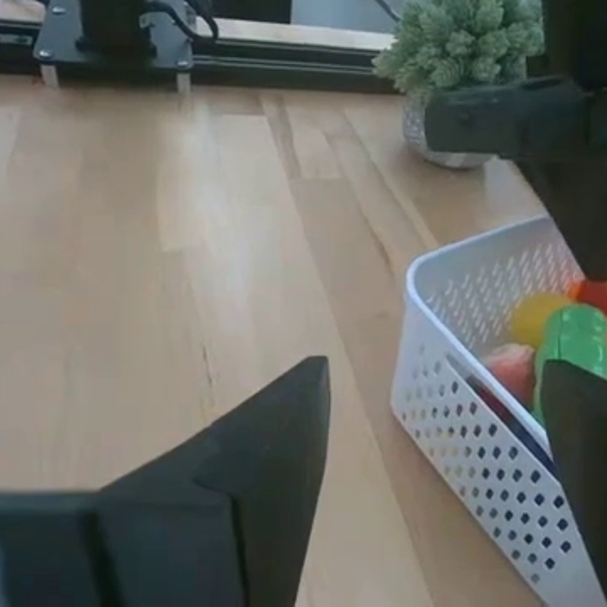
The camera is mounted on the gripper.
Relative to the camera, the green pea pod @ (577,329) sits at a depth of 23.9cm.
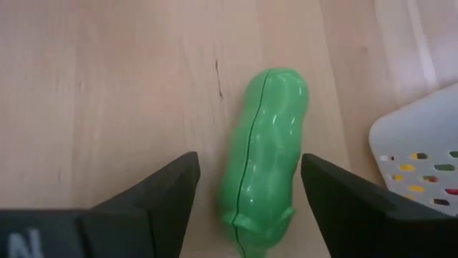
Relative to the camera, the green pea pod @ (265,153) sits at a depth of 9.0cm.
